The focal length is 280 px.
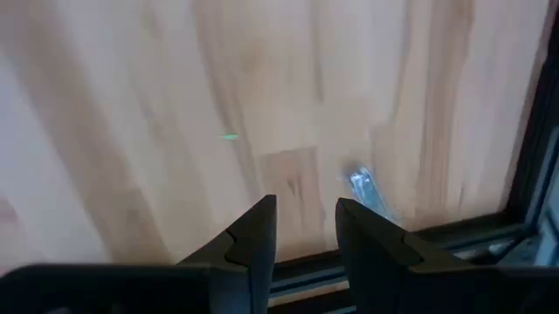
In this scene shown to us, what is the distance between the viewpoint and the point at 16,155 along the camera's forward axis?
183 millimetres

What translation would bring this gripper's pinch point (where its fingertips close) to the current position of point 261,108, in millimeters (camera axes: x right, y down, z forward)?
(-23, -53, 88)

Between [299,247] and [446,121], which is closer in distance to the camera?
[446,121]

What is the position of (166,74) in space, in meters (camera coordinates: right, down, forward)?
(-0.071, -0.053, 0.178)

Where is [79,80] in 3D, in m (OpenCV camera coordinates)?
(-0.122, -0.047, 0.171)

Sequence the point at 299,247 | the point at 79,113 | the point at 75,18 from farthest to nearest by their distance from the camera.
the point at 299,247
the point at 79,113
the point at 75,18

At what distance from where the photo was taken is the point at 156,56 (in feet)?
0.566

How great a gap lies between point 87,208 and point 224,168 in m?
0.104

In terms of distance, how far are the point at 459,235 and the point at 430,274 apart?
0.864 feet

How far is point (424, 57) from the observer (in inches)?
7.89

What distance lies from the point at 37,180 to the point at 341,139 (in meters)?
0.215

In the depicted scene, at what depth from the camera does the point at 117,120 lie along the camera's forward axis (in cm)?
18.4

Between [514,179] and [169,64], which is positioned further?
[514,179]

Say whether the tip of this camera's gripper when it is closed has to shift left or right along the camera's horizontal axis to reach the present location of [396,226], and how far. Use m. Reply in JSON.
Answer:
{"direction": "right", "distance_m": 0.021}

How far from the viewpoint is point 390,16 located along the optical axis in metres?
0.185

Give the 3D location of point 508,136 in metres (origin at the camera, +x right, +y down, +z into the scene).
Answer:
(0.197, -0.018, 0.241)

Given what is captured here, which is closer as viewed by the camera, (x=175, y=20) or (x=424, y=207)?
(x=175, y=20)

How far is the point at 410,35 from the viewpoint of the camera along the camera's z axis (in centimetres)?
19.2

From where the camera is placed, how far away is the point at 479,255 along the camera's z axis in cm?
27.4

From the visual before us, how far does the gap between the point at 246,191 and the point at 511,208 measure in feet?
0.839

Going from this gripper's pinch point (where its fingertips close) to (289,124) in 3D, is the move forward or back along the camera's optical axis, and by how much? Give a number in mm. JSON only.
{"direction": "forward", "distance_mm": 96}

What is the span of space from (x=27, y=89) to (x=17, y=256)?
0.132 metres

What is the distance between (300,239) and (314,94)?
0.420 ft

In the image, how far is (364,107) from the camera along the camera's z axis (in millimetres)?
209

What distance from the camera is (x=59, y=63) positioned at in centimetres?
16.6

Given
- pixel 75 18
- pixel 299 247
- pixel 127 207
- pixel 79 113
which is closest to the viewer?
pixel 75 18

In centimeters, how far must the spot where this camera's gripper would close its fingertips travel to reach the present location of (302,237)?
15.2
